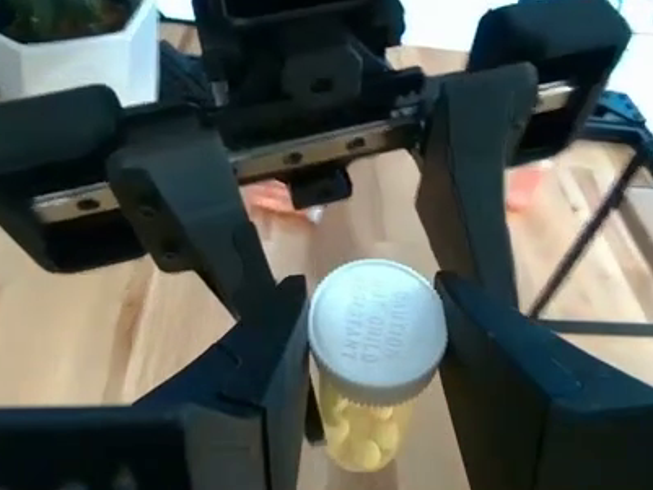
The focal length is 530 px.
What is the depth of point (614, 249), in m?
0.486
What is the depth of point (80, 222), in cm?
16.2
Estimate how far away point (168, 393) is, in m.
0.061
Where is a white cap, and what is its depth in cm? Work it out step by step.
Pixel: (376, 336)
Opposite edges: (376, 259), (376, 404)
Span in the image = 404 − 259 = 145 px
Real span ≈ 2.7 cm
Depth = focal length × real span / span in the image = 530 × 2.7 / 145 = 9.9 cm
